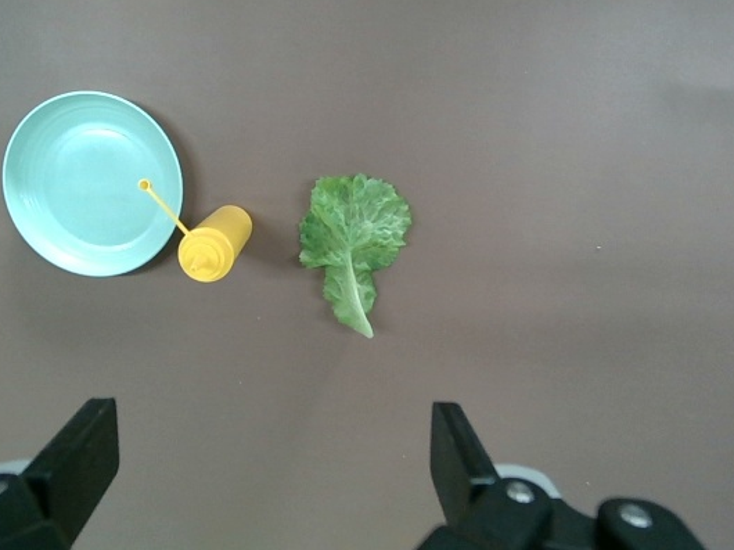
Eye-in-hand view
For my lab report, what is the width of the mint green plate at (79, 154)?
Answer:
19.6 centimeters
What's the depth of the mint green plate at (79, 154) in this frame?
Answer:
58.3 centimeters
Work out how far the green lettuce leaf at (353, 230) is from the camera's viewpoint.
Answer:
56.8 centimeters
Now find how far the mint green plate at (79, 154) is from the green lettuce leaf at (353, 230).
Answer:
31.0 centimeters
